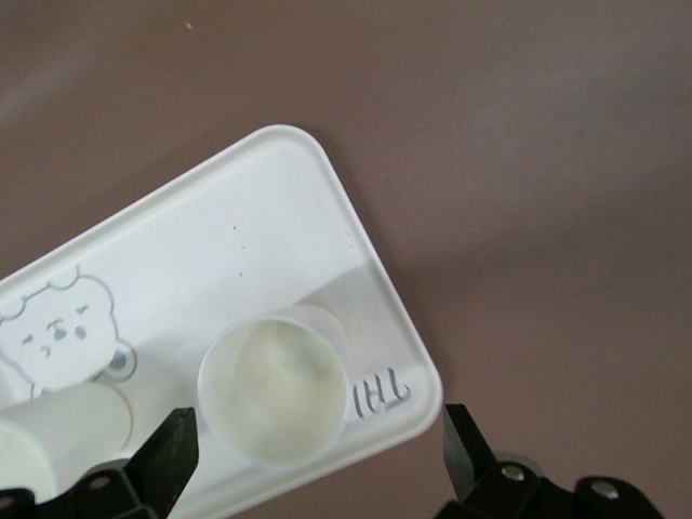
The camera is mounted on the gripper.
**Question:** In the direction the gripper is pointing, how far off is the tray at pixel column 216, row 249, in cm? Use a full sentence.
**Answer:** Counting only the direction the gripper points, the tray at pixel column 216, row 249 is ahead of the jaw tips by 12.9 cm.

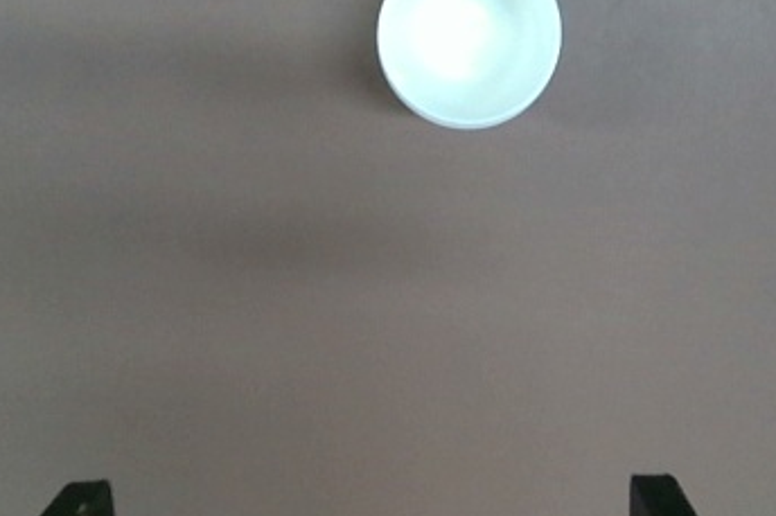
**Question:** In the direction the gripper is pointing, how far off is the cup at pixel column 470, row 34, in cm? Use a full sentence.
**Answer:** Counting only the direction the gripper points, the cup at pixel column 470, row 34 is ahead of the jaw tips by 23.9 cm.

